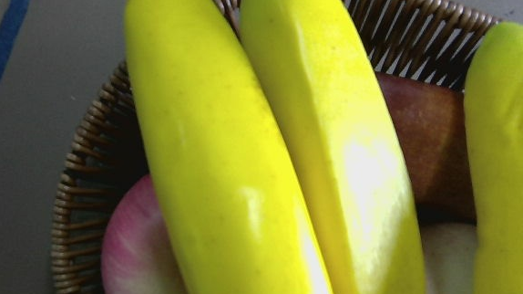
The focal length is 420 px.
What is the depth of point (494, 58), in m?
0.150
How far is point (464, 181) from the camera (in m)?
0.162
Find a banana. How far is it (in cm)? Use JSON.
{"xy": [246, 249], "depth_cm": 10.5}
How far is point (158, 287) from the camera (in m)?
0.140
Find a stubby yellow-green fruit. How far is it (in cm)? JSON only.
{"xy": [493, 87], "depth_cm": 14.5}
